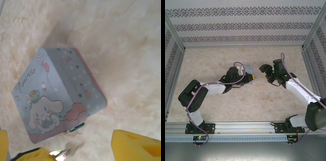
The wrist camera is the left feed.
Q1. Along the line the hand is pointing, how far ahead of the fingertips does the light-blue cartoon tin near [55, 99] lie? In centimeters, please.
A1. 12 centimeters.

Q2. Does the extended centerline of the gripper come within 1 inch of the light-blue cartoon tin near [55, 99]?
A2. No.

